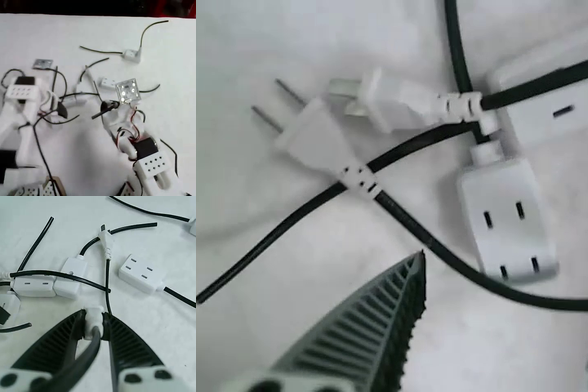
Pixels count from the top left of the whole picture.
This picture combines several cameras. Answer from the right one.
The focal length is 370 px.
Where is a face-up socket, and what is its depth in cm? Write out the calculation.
Position in the image: (508, 221)
Edges: (471, 232), (542, 212)
Span in the image = sqrt((542 - 471)^2 + (232 - 212)^2) = 74 px
Actual span: about 2.5 cm
Distance = focal length * actual span / span in the image = 370 * 2.5 / 74 = 12.5 cm
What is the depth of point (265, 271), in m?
0.160
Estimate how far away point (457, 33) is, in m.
0.112
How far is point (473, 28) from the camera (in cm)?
11.2
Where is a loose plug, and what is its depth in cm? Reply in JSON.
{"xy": [309, 139], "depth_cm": 11.8}
